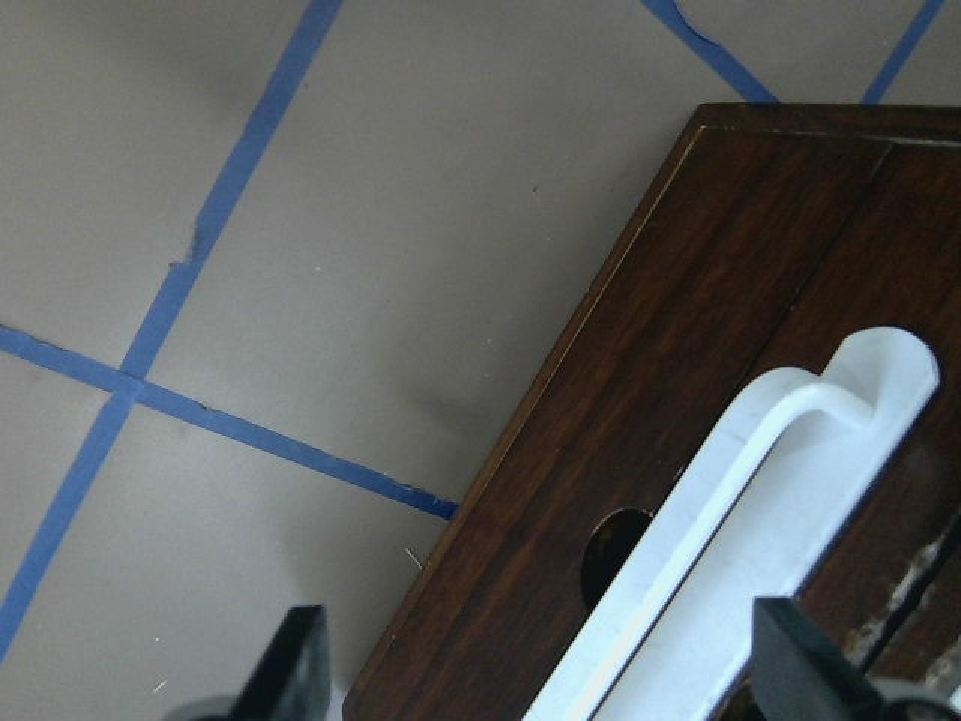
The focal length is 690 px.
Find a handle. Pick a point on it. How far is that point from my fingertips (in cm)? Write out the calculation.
Where the fingertips would meet: at (535, 617), depth ≈ 16.0 cm
Handle: at (719, 558), depth ≈ 19.7 cm
Forward = object depth − fingertip depth = 19.7 − 16.0 = 3.7 cm
Right of the fingertips ≈ 5.5 cm
Down from the fingertips ≈ -0.3 cm
Straight-line distance = √(forward² + right² + down²) = √(3.7² + 5.5² + (-0.3)²) = 6.6 cm
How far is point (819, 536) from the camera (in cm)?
17.5
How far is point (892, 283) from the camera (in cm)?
19.4
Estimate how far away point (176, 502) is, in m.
0.30
